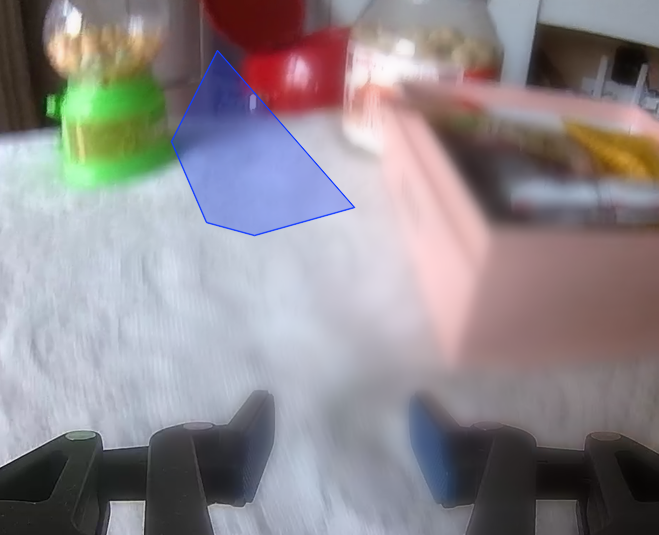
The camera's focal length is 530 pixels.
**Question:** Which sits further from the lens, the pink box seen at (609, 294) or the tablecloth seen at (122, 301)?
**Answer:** the tablecloth

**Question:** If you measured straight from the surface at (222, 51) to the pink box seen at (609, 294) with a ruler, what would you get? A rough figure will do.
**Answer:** 81 centimeters

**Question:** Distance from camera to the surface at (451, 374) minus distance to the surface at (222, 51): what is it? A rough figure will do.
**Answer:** -64 centimeters

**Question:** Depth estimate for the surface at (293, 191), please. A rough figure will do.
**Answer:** 33 centimeters

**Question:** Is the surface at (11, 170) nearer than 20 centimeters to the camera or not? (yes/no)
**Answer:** no

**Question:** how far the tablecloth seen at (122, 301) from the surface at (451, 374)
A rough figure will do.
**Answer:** 15 centimeters

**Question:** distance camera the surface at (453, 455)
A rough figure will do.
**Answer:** 10 centimeters

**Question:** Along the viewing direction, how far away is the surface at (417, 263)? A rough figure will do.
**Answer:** 26 centimeters

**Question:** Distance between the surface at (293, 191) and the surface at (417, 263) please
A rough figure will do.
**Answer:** 11 centimeters

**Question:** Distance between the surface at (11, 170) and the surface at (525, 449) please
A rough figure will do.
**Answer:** 39 centimeters

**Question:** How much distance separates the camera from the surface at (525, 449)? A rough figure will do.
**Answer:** 9 centimeters

